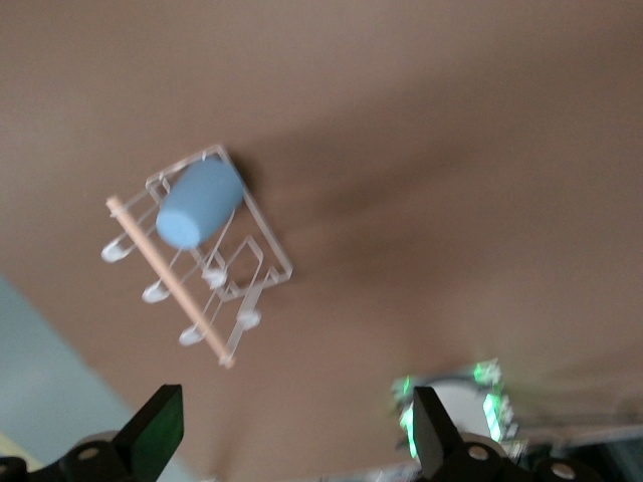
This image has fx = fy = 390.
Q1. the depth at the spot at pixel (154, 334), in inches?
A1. The spot at pixel (154, 334) has a depth from the camera of 29.1 inches.

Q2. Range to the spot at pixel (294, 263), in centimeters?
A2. From where the picture was taken, the spot at pixel (294, 263) is about 62.7 centimeters away.

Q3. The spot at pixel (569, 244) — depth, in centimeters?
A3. The camera sees the spot at pixel (569, 244) at a depth of 56.5 centimeters.

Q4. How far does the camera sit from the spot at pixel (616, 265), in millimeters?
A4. The spot at pixel (616, 265) is at a depth of 574 millimeters.

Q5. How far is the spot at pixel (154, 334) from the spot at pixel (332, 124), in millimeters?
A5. The segment joining the spot at pixel (154, 334) and the spot at pixel (332, 124) has a length of 523 millimeters.

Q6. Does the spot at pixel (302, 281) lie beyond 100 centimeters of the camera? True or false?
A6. False.

